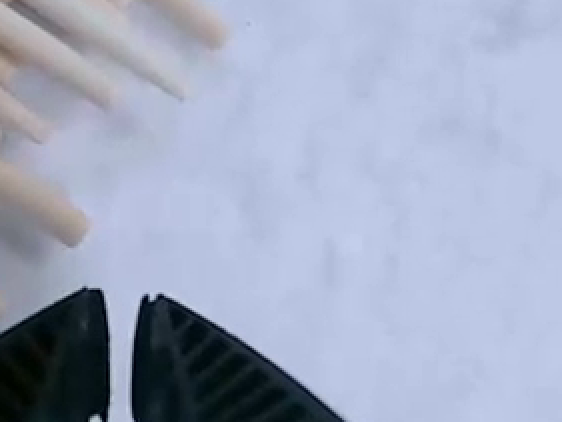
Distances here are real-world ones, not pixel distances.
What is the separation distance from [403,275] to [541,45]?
2.28 inches

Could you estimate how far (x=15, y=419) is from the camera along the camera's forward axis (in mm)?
101

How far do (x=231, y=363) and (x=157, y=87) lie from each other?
0.063m

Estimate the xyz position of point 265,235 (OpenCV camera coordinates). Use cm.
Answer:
(-0.3, 0.4, 16.2)

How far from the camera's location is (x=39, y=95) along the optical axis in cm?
14.8

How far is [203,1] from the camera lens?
0.157m

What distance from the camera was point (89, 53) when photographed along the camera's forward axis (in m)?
0.149

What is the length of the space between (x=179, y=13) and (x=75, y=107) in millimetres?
25

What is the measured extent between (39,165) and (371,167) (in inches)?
2.45

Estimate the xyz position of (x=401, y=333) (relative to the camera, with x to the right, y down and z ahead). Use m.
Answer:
(0.022, 0.022, 0.170)

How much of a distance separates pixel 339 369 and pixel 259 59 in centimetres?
5.8

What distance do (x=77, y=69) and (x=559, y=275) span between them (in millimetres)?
104

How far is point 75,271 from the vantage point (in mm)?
147

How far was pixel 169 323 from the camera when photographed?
120mm

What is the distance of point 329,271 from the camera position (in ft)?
0.545

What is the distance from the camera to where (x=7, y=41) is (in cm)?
13.8

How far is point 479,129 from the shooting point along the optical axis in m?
0.183

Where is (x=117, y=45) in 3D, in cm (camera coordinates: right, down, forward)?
(-2.7, -2.7, 14.5)

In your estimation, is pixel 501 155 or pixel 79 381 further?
pixel 501 155
